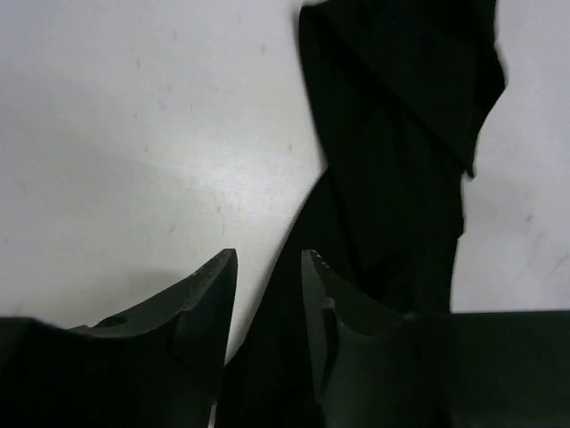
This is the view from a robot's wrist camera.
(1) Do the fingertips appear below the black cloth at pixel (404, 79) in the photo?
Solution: yes
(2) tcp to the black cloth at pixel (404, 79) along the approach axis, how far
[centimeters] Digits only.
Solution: 18
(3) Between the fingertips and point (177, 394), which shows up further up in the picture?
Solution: the fingertips
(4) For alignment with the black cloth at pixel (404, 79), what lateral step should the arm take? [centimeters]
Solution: right: 11
